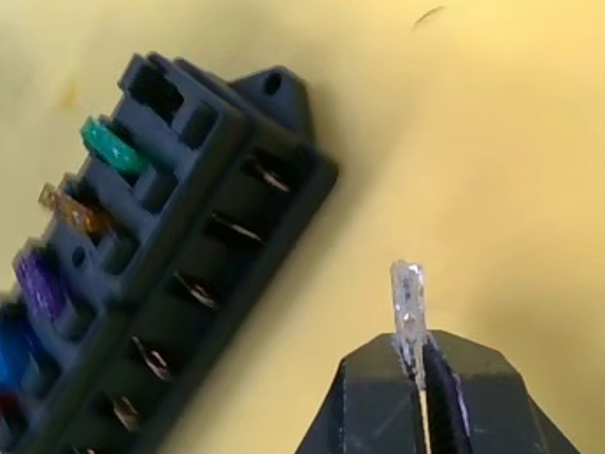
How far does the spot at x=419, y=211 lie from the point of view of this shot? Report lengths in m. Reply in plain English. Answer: I'd say 0.134 m.
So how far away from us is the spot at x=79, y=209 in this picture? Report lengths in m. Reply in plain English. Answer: About 0.153 m from the camera.
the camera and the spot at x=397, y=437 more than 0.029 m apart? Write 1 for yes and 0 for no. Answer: 1
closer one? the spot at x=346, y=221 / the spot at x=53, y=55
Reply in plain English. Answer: The spot at x=346, y=221, I think.
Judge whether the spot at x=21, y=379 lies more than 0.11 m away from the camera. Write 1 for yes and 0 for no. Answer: 1
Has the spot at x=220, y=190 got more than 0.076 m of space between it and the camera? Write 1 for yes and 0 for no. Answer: 1
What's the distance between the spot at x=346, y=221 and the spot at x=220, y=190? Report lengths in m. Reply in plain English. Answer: I'd say 0.027 m.
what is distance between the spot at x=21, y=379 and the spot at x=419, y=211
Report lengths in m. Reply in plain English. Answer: Somewhere around 0.096 m.
